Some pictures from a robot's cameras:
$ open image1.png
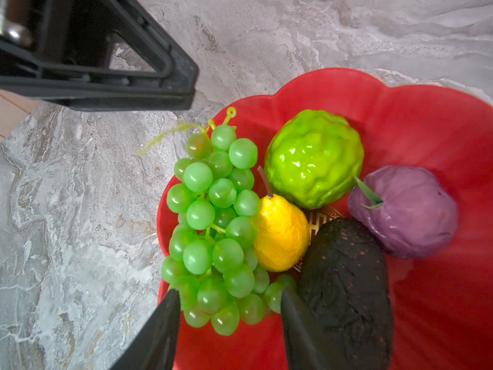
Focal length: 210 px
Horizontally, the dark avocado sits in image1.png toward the right.
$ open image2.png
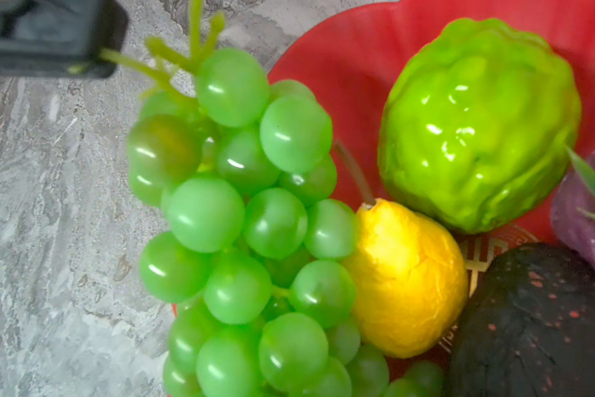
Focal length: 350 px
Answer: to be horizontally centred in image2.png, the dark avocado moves left.
